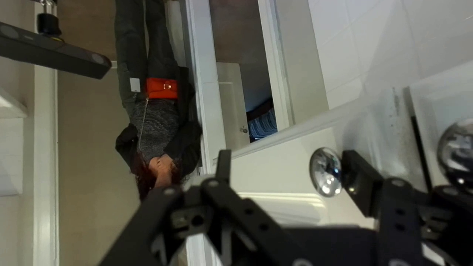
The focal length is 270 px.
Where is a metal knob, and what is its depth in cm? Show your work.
Position in the image: (325, 171)
Opposite edges: (323, 147), (326, 196)
Span in pixels = sqrt((326 - 323)^2 + (196 - 147)^2) = 49 px
Physical span: about 3.2 cm
Depth = focal length * physical span / span in pixels = 270 * 3.2 / 49 = 17.6 cm
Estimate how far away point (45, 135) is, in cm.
167.6
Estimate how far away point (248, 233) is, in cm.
8.4
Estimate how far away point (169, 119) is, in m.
1.696
